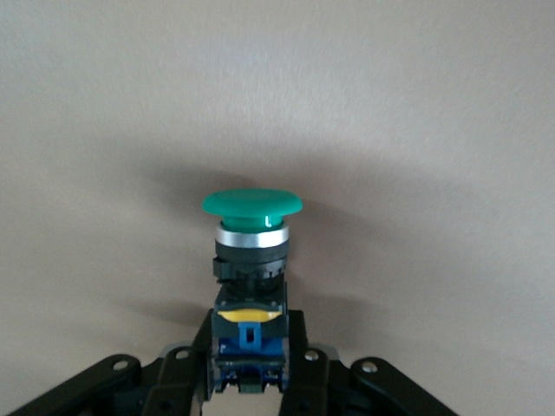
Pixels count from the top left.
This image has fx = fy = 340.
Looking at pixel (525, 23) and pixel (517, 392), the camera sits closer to pixel (525, 23).
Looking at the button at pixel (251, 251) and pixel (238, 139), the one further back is pixel (238, 139).
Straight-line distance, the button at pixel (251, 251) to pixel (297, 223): 4 centimeters.
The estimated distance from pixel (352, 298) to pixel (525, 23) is 14 centimeters.
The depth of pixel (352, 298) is 17 centimeters.
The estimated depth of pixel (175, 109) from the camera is 16 centimeters.
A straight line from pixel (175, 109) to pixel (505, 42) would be 15 centimeters long.
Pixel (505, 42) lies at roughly 14 centimeters from the camera.
